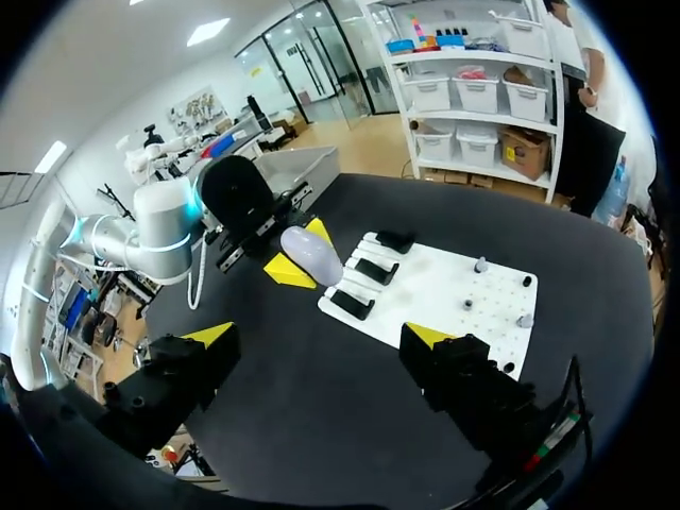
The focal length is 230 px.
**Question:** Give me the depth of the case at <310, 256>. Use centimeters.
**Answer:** about 15.7 centimeters

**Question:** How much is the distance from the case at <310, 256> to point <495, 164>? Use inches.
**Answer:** about 69.0 inches

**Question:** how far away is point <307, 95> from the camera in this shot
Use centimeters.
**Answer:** about 359.8 centimeters

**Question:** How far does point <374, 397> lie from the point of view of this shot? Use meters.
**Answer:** about 0.213 meters

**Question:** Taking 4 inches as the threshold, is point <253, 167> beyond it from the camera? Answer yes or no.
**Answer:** yes

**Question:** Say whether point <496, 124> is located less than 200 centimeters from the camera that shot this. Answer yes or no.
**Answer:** yes

